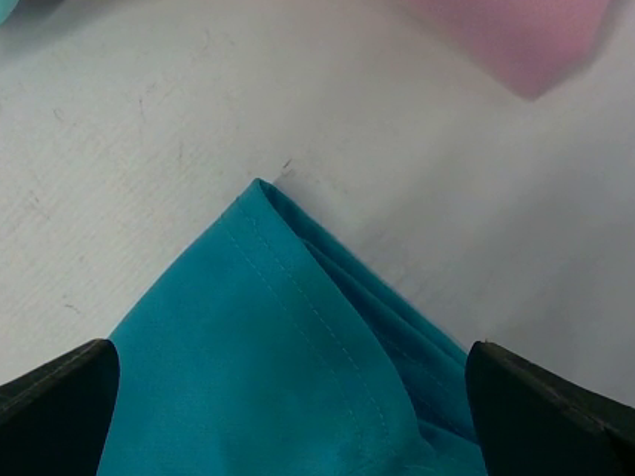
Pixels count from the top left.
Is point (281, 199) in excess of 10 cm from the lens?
Yes
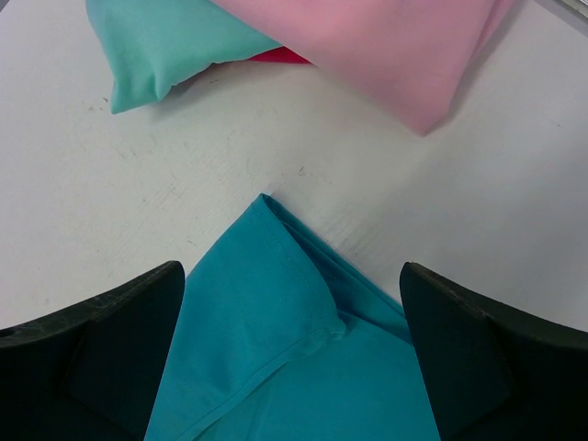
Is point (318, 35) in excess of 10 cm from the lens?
Yes
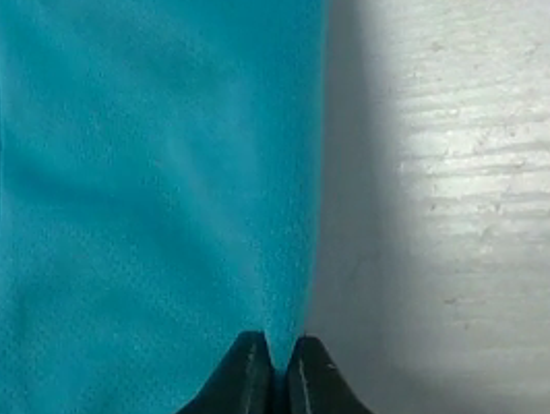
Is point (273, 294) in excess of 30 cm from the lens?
No
